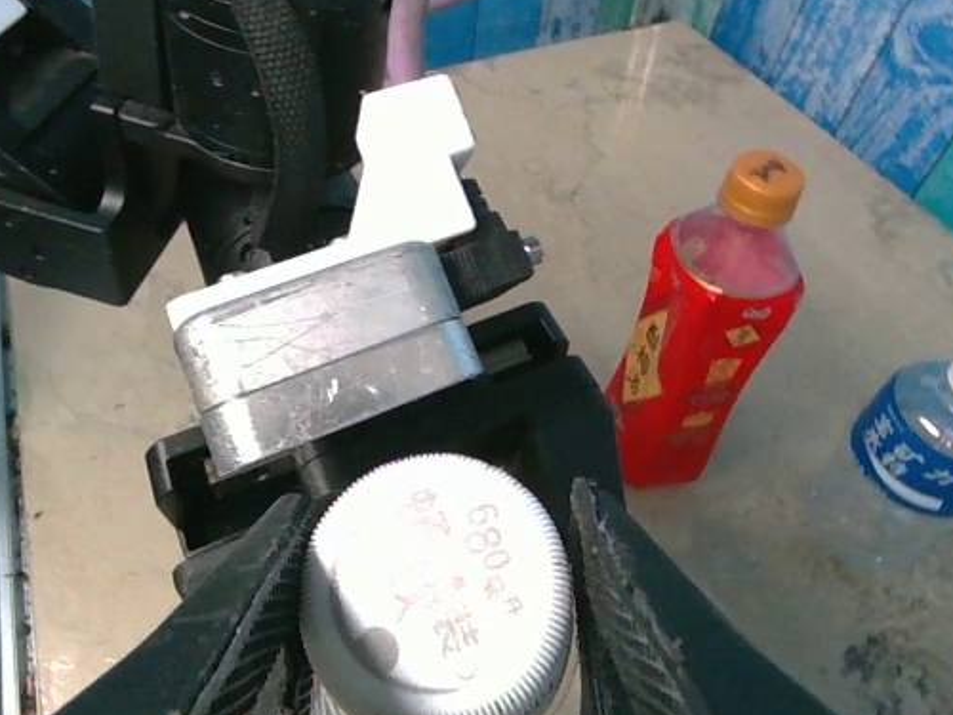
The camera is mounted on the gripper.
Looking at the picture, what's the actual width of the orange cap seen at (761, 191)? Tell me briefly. It's about 2.9 cm across.
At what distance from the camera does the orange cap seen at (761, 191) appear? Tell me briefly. I'd say 29.7 cm.
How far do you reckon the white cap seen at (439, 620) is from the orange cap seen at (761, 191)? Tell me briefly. It's about 26.5 cm.
